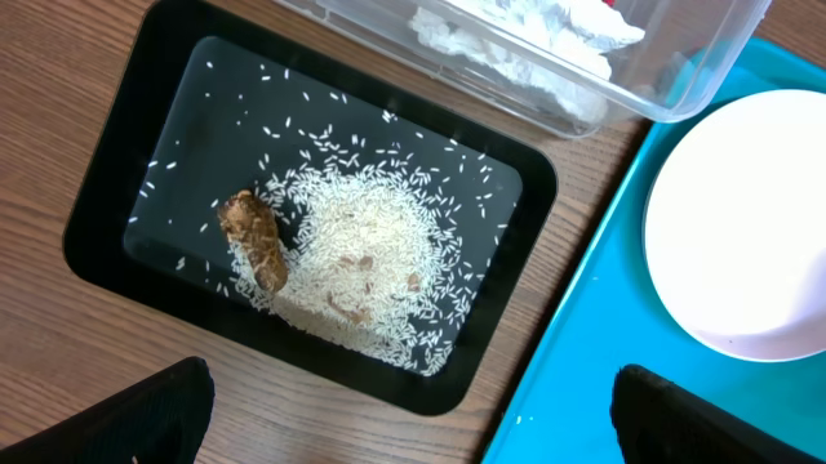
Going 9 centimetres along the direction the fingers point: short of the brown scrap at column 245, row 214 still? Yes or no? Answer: Yes
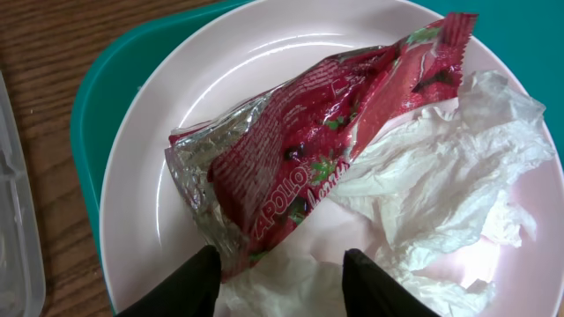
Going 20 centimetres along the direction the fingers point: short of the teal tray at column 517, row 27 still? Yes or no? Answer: No
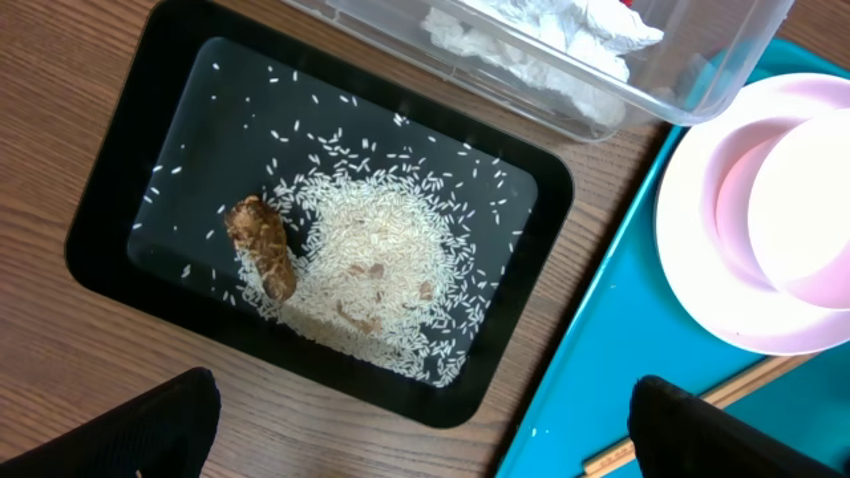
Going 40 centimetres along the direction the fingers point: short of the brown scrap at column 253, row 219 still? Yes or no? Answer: No
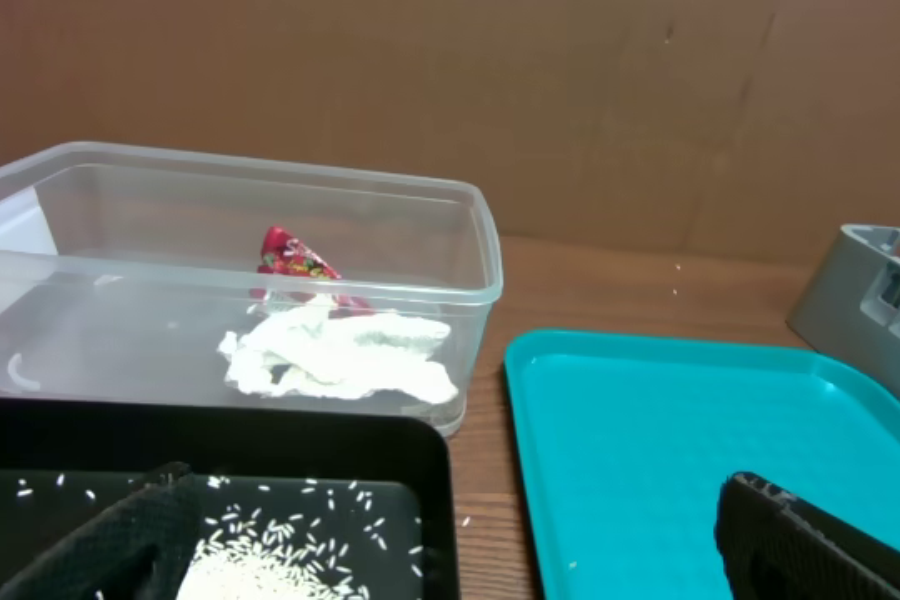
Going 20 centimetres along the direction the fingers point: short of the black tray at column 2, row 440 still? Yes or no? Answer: No
